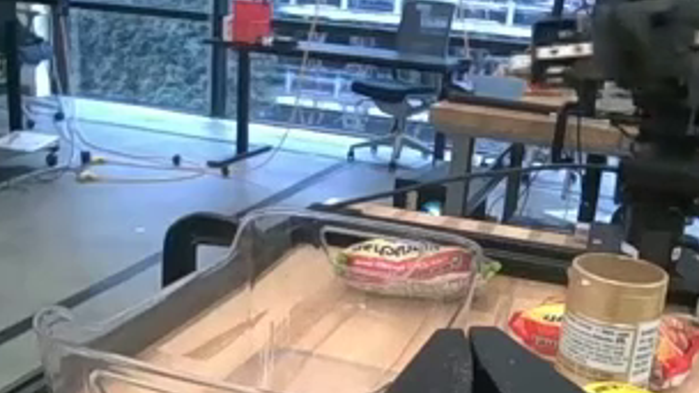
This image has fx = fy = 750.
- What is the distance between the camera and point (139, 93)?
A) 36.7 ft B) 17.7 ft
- B
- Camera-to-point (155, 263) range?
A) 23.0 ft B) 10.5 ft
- B
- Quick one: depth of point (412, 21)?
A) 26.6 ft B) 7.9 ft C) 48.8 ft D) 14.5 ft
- D
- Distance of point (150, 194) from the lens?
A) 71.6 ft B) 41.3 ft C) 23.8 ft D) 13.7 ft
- D
